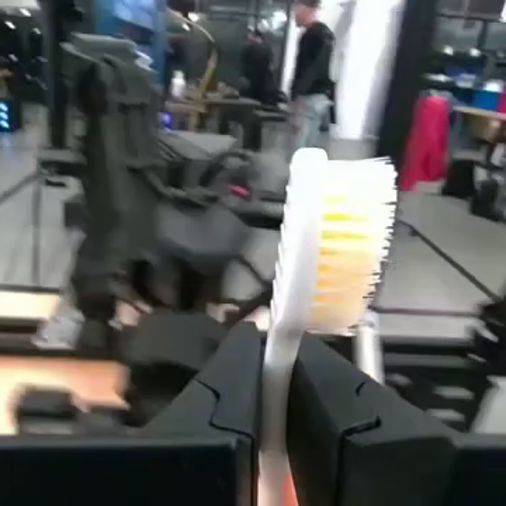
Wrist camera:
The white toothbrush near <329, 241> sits 1.5 inches from the gripper's fingertips.
